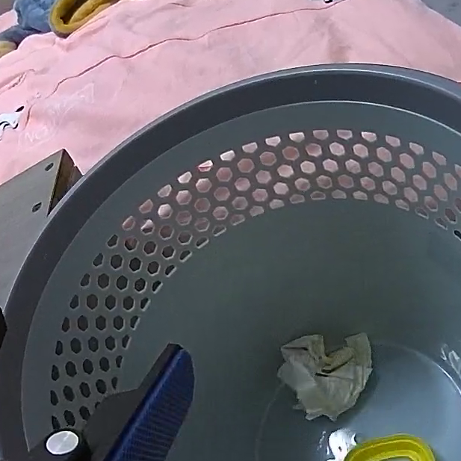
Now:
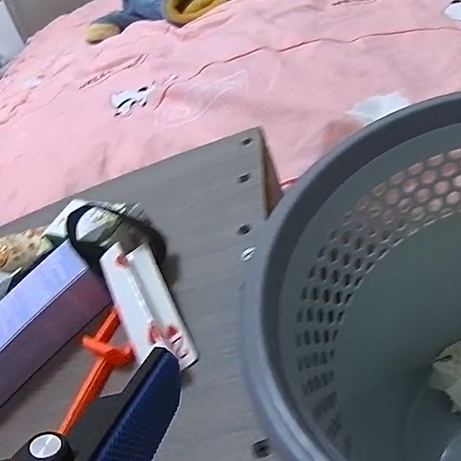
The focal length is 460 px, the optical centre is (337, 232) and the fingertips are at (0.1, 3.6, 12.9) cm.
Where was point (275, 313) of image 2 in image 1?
[20, 352]
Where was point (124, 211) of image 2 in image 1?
out of view
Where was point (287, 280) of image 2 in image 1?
[37, 315]
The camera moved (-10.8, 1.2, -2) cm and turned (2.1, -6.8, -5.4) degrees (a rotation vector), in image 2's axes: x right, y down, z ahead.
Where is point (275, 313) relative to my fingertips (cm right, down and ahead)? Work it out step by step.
Same point in image 1: (20, 352)
Lens distortion: too large to triangulate
Estimated depth ≈ 21.0 cm
Right of the camera = (x − centre x) × depth ÷ focal length = (275 − 337) × 21.0 ÷ 460 = -2.8 cm
Down from the camera = (y − centre y) × depth ÷ focal length = (313 − 232) × 21.0 ÷ 460 = 3.7 cm
Offset = (right, down, depth) − fingertips = (-2.8, 3.7, 21.0) − (0.1, 3.6, 12.9) = (-2.9, 0.1, 8.1) cm
Would the fingertips close on that exact spot? no
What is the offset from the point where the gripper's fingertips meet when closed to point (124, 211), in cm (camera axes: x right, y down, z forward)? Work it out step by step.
Same point in image 1: out of view, so can't triangulate
Estimated depth ≈ 27.2 cm
Right of the camera ≈ -13.6 cm
Down from the camera ≈ -1.3 cm
Offset = (right, down, depth) − fingertips = (-13.6, -1.3, 27.2) − (0.1, 3.6, 12.9) = (-13.7, -4.9, 14.3) cm
Would the fingertips close on that exact spot? no
